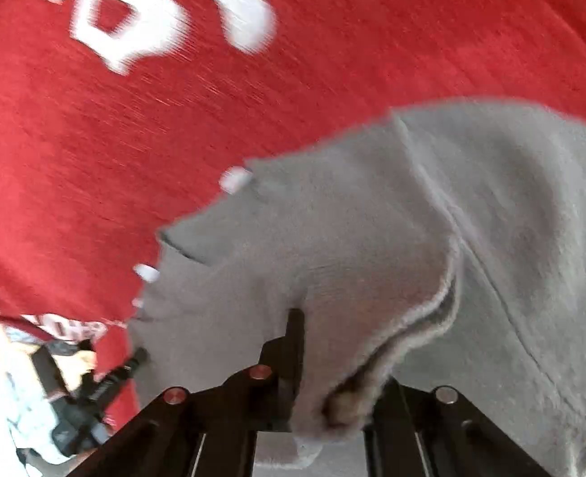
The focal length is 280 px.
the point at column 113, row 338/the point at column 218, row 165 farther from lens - The point at column 113, row 338
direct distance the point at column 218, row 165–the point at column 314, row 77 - 105 mm
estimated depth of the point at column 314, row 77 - 160 mm
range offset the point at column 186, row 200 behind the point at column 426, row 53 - 112 mm
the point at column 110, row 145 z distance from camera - 170 mm
